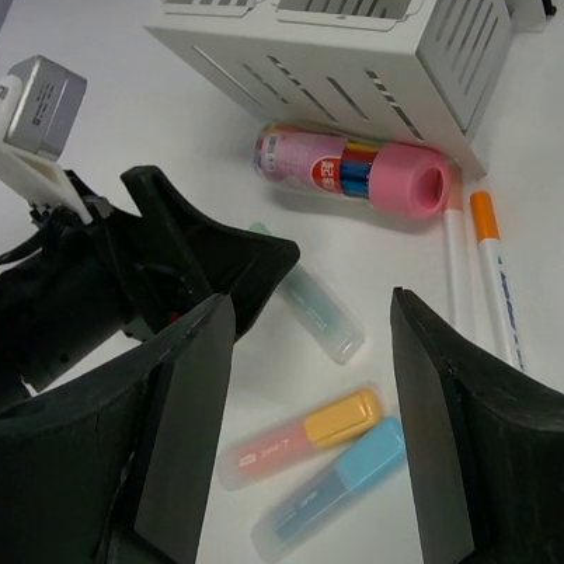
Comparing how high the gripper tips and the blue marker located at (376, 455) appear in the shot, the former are higher.
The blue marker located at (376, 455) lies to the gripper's right.
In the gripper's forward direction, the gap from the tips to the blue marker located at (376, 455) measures 1.9 centimeters.
